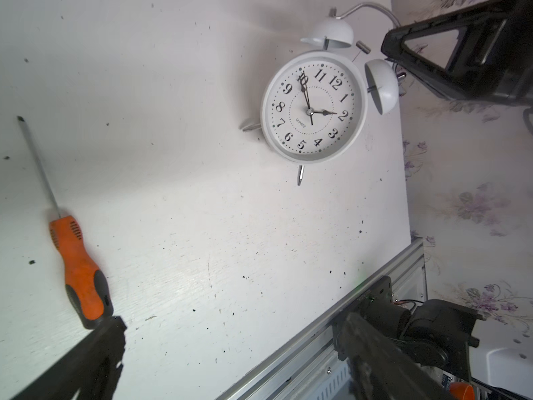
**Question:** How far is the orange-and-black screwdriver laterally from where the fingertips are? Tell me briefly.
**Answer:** Roughly 10.9 centimetres left for the orange-and-black screwdriver.

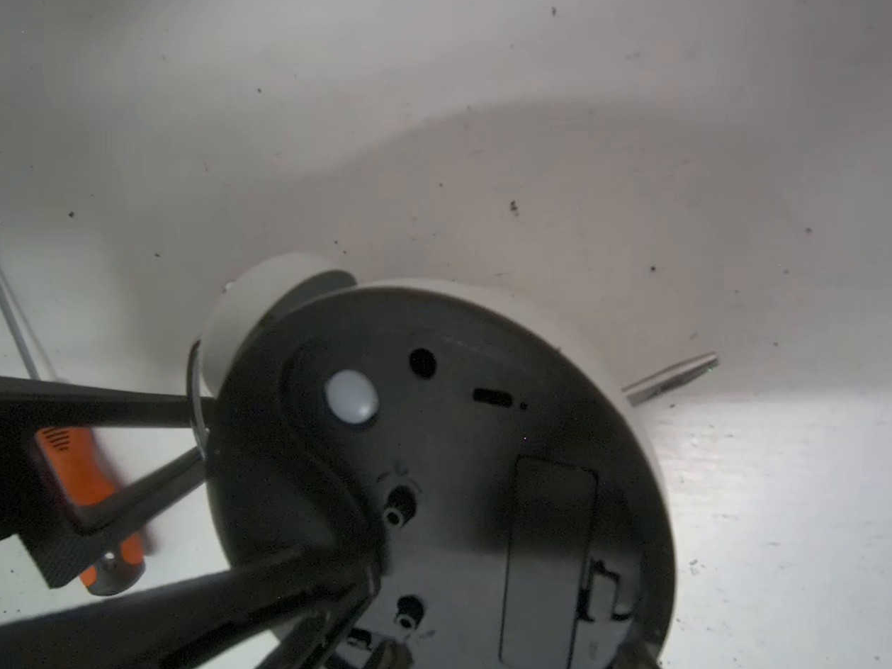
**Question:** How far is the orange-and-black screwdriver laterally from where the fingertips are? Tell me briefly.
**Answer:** Roughly 18.6 centimetres left for the orange-and-black screwdriver.

